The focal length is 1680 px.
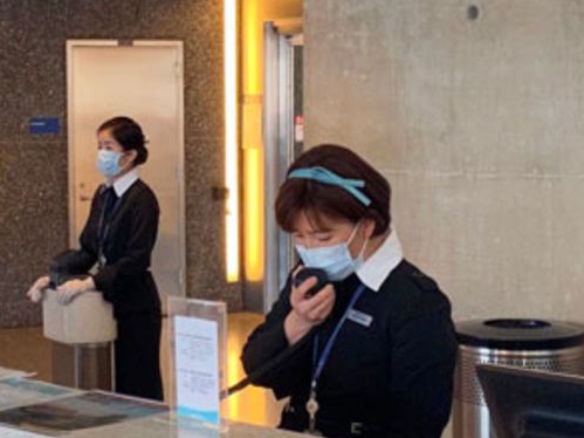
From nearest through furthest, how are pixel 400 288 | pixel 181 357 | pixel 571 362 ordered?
pixel 181 357
pixel 400 288
pixel 571 362

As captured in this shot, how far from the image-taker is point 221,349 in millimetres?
2087

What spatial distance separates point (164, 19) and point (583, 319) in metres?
7.27

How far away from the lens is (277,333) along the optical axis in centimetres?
348

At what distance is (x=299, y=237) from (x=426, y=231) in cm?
284

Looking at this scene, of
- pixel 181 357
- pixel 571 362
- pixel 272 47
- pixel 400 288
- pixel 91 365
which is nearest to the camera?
pixel 181 357

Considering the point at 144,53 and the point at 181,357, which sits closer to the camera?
the point at 181,357

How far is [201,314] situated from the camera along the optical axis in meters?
2.08

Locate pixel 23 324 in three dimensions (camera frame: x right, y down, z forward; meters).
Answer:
(-1.95, 0.78, 12.52)

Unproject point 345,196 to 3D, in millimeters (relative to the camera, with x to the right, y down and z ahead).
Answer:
(106, -45, 3309)

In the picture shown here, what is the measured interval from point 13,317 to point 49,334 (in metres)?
5.55

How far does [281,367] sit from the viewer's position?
137 inches

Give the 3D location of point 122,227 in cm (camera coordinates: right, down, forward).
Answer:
(-67, 4, 678)

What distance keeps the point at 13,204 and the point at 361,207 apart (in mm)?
9380

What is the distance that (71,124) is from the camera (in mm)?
12494

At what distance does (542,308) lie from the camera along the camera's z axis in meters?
5.78

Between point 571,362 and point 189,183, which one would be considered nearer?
point 571,362

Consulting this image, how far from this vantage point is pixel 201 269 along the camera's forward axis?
1242cm

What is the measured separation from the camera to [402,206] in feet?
20.7

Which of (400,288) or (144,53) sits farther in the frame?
(144,53)

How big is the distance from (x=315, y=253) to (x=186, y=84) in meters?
9.12

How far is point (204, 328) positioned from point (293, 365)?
4.65 ft

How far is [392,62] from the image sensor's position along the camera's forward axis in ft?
20.8
